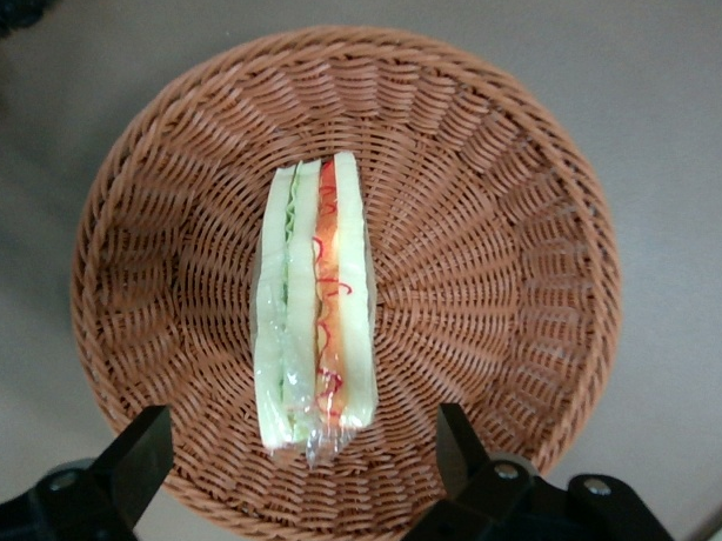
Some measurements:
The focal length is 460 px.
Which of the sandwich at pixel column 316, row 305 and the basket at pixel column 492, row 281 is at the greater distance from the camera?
basket
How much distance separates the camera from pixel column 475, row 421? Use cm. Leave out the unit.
28.6
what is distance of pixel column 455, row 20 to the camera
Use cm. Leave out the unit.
26.8
